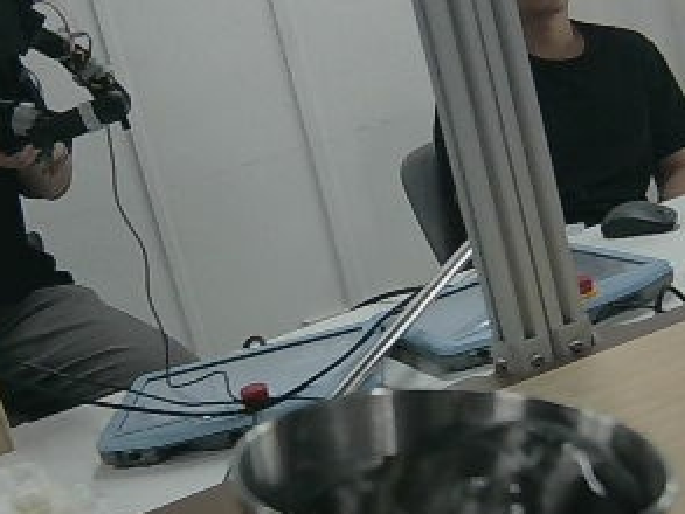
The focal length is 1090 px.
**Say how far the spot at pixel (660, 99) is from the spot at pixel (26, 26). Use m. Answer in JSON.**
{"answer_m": 1.24}

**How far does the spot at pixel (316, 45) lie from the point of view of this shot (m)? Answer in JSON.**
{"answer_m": 2.69}

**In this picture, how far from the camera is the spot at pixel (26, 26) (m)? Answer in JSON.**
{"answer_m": 1.19}

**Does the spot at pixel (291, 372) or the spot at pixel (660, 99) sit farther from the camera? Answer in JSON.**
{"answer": "spot at pixel (660, 99)"}

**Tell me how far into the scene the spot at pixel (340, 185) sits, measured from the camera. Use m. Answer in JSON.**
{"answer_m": 2.75}

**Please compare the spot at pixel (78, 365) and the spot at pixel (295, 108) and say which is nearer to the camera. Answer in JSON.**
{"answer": "spot at pixel (78, 365)"}

